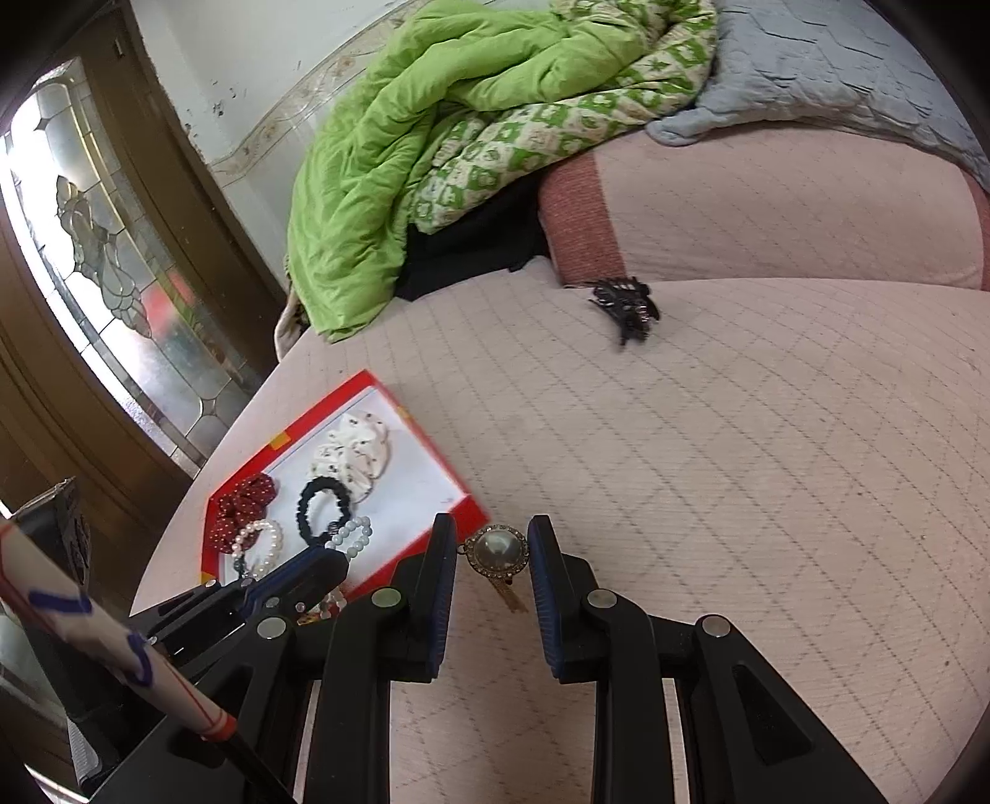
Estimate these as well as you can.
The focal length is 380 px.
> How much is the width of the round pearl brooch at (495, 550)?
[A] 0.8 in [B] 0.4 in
A
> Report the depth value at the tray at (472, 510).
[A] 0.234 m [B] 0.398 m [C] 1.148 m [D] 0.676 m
A
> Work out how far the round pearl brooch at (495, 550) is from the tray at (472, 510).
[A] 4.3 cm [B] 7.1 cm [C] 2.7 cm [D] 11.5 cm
D
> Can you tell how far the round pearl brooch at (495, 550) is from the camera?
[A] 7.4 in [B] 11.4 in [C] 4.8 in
C
